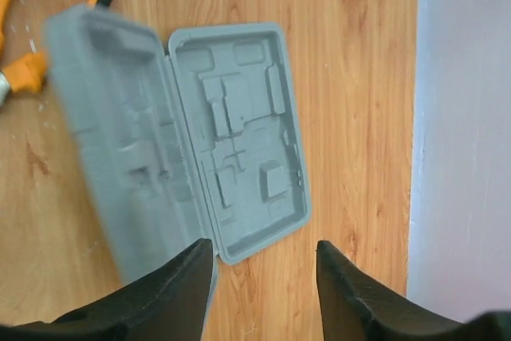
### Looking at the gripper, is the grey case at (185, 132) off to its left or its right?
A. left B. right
A

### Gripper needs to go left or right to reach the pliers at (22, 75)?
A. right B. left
B

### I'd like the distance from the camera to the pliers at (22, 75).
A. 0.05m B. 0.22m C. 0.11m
B

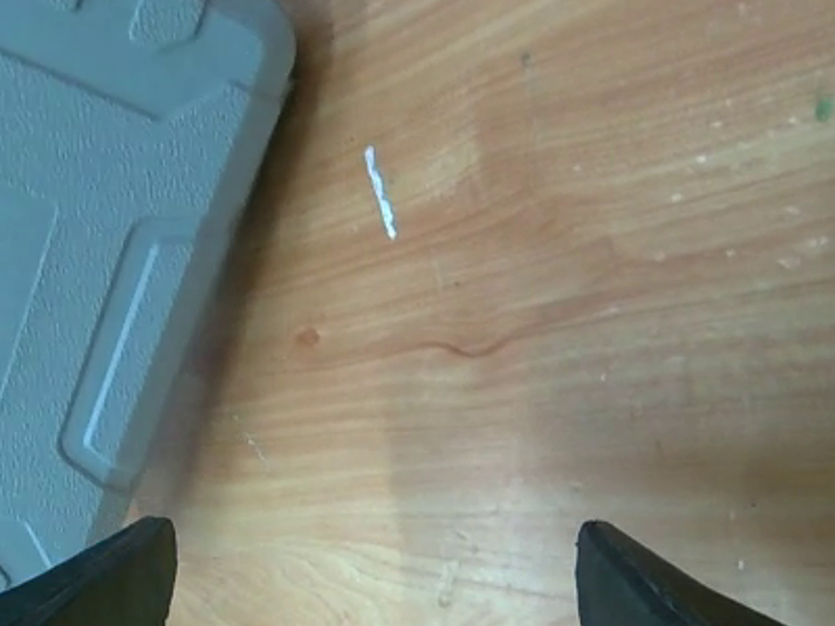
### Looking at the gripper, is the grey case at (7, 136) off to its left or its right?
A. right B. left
B

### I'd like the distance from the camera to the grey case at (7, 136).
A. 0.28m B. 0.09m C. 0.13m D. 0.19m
D

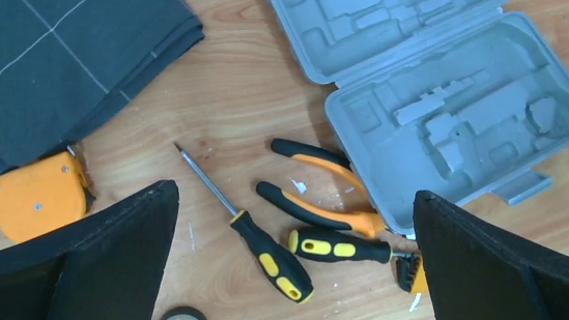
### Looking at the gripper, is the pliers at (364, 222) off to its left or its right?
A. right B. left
A

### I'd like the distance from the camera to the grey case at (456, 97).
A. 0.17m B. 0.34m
B

